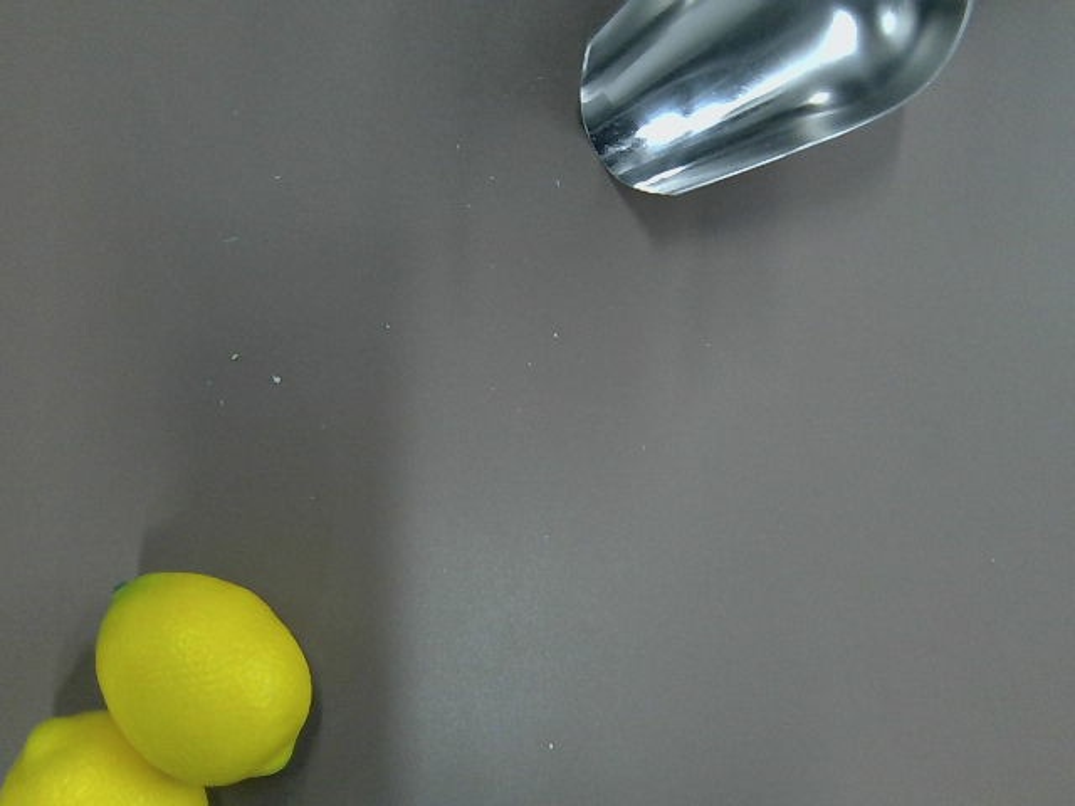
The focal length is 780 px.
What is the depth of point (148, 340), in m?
0.324
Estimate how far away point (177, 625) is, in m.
0.283
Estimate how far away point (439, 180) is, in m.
0.322
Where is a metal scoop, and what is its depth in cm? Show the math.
Position in the image: (702, 91)
Endpoints: (582, 97), (909, 97)
Size in pixels = 909 - 582 = 327 px
Actual size: about 12.4 cm
Distance = focal length * actual size / size in pixels = 780 * 12.4 / 327 = 29.6 cm
